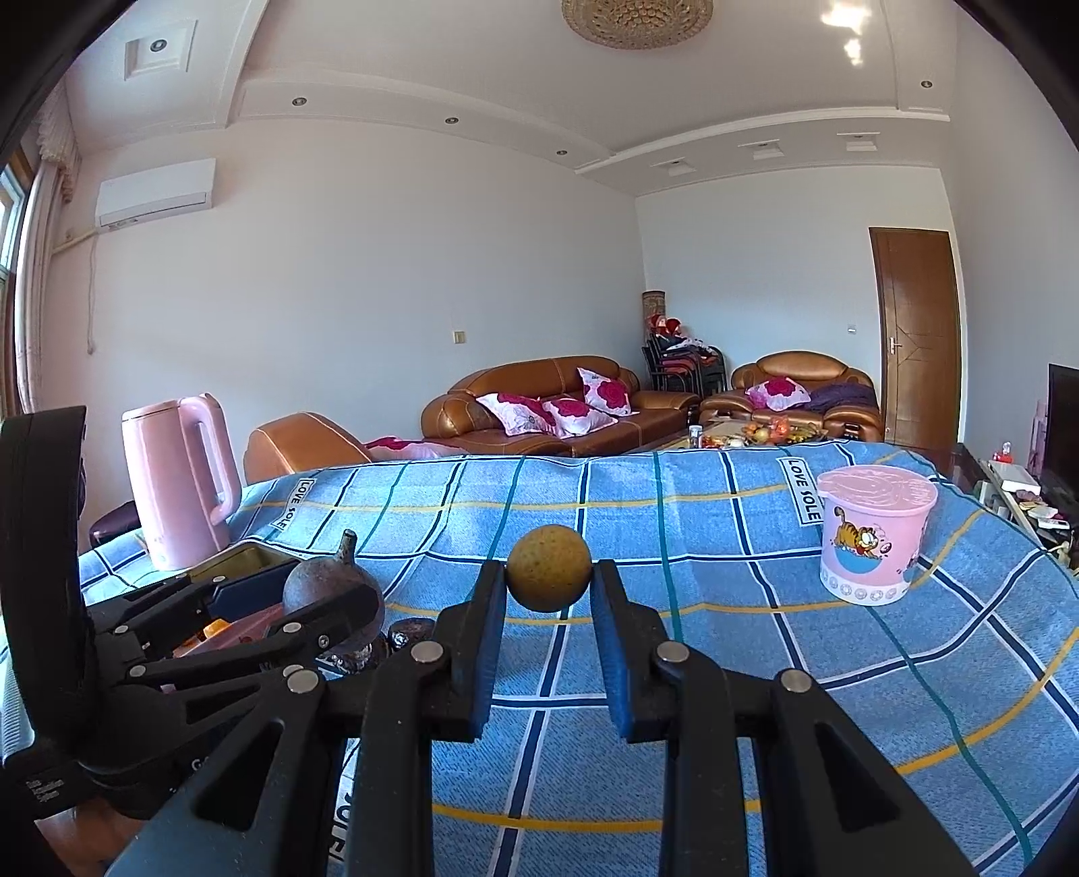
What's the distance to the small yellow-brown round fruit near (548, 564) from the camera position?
Around 11.6 centimetres
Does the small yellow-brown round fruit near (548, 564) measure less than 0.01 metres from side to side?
No
